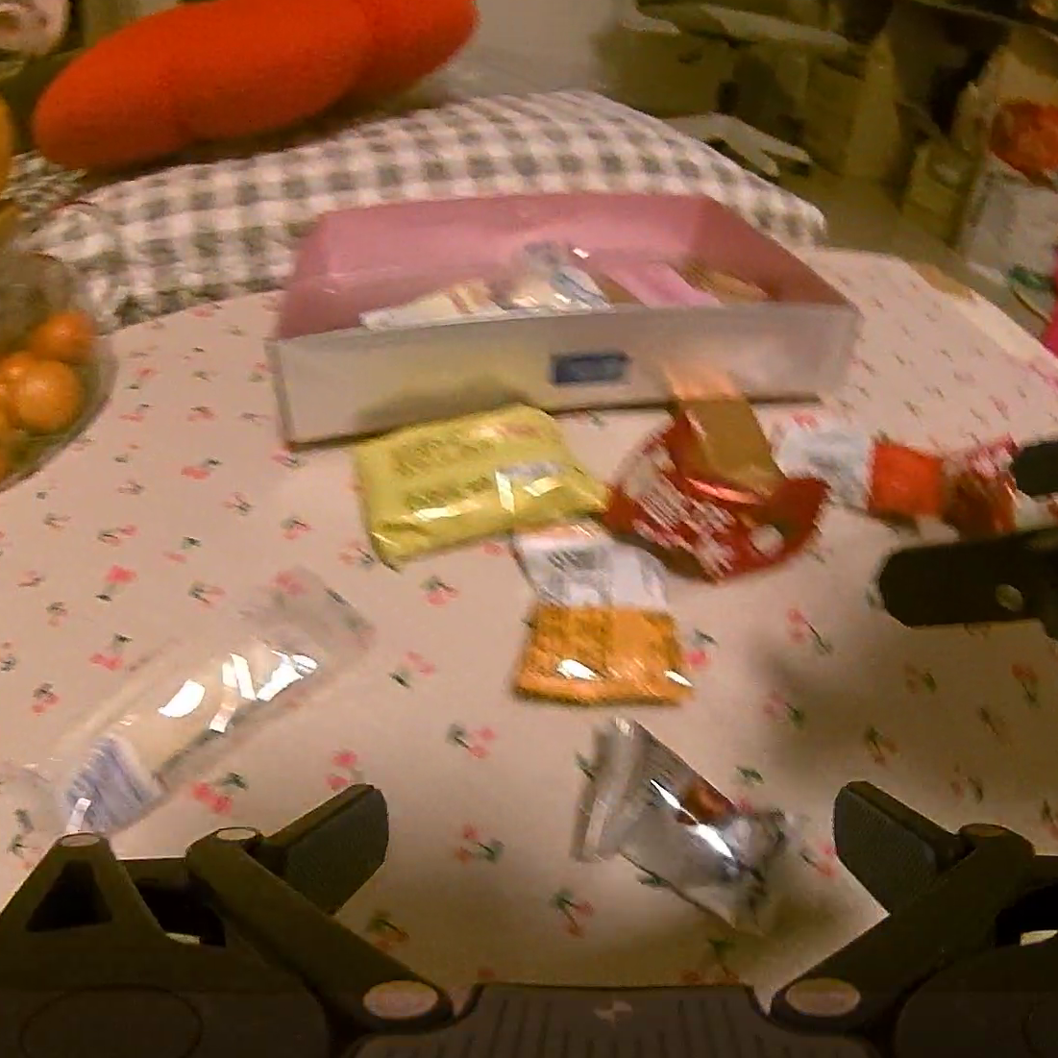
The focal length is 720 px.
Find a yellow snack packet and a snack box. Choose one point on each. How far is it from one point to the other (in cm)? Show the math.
Yellow snack packet: pixel (463, 479), depth: about 24.2 cm
Snack box: pixel (346, 380), depth: about 25.3 cm
Offset in the image plane: about 6.8 cm
Depth offset = 25.3 - 24.2 = 1.1 cm
Total distance = sqrt(offset in the image plane^2 + depth offset^2) = sqrt(6.8^2 + 1.1^2) = 6.9 cm
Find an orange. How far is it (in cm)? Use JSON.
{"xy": [47, 393], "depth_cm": 25.7}
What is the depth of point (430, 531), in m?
0.237
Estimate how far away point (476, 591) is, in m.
0.237
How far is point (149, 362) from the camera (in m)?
0.318
